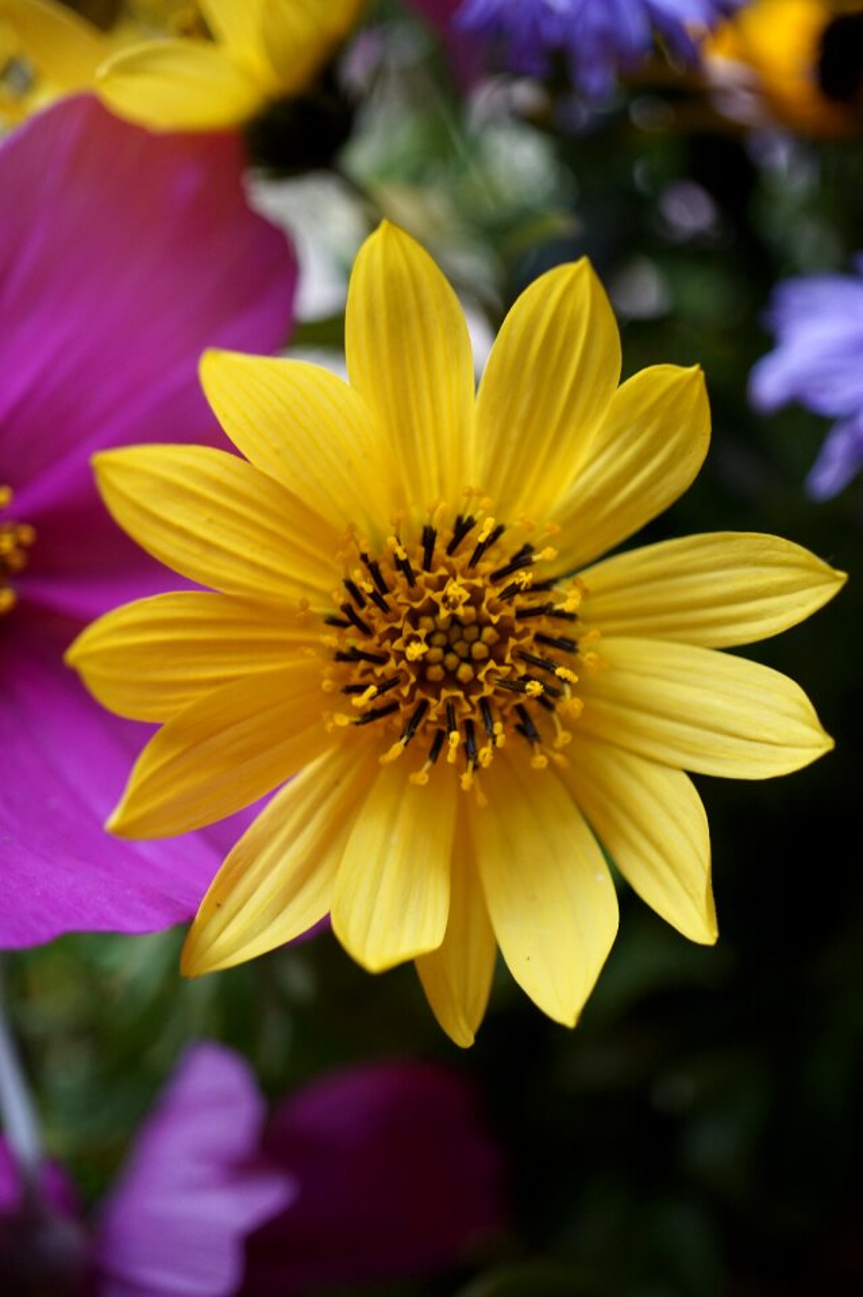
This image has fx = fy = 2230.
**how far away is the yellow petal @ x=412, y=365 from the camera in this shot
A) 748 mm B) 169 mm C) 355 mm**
B

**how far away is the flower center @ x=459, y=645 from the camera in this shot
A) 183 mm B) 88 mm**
A

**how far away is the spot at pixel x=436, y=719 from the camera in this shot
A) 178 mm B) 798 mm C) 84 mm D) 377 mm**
A

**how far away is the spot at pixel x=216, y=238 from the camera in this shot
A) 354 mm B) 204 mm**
B

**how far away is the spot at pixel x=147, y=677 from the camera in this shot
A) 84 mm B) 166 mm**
B

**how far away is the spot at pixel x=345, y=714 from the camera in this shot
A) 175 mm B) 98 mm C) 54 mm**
A

